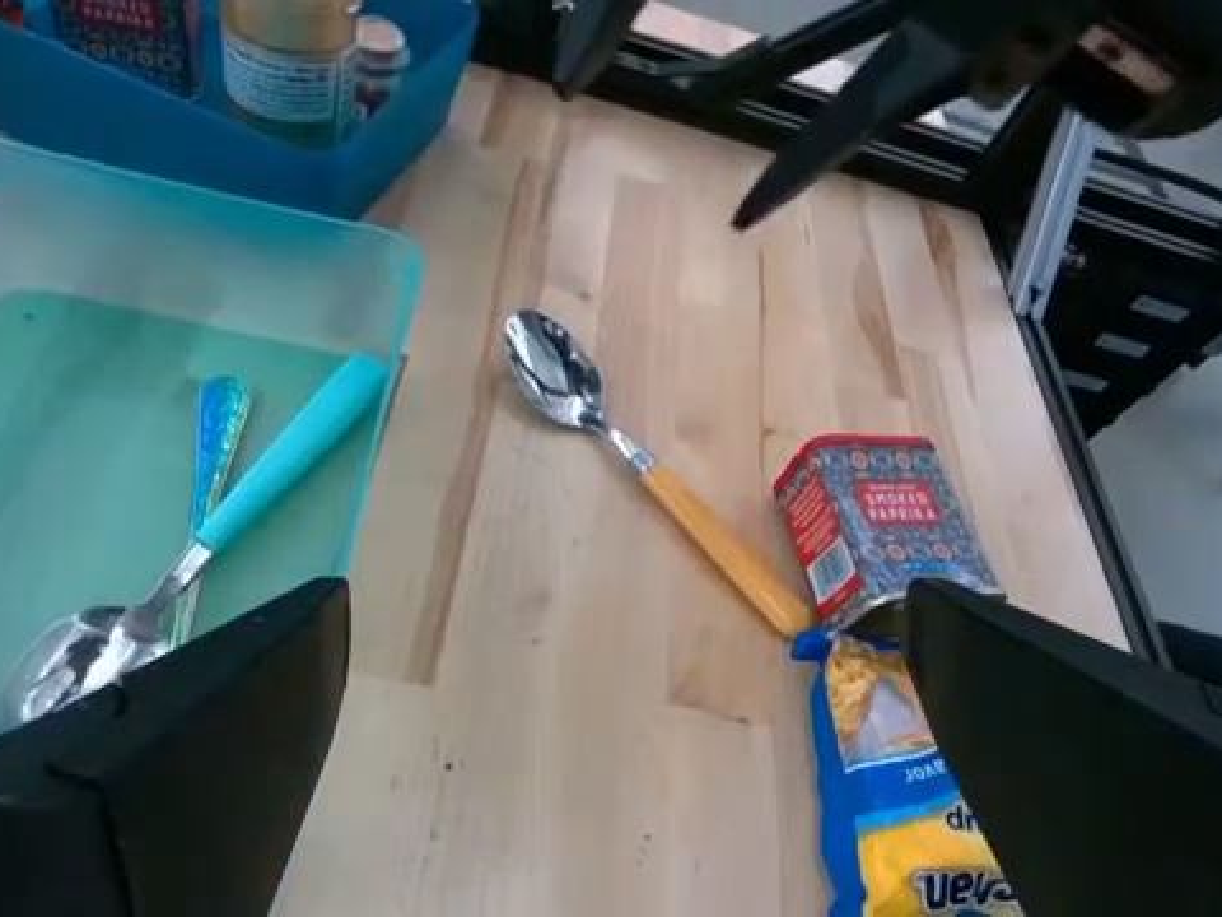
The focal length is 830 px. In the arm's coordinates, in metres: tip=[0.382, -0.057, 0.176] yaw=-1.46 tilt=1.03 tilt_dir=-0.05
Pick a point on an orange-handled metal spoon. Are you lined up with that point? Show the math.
Orange-handled metal spoon: at (658, 485)
Where the gripper would land if lowered straight down: (441, 891)
Offset right in the image ≈ 0.081 m
Offset up in the image ≈ 0.164 m
Image right, in the arm's axes = (cos(yaw), sin(yaw)) = (cos(-1.46), sin(-1.46)) = (0.111, -0.994)
Image up, in the arm's axes = (-sin(yaw), cos(yaw)) = (0.994, 0.111)
Move = offset right × image right + offset up × image up = 0.081 × (0.111, -0.994) + 0.164 × (0.994, 0.111) = (0.172, -0.062) m
Target = tip + move = (0.382, -0.057) + (0.172, -0.062) = (0.554, -0.119) m
Length of the move = √(0.172² + (-0.062)²) = 0.183 m
Lined up (within 0.02 m)? 0.183 ≥ 0.02, so no
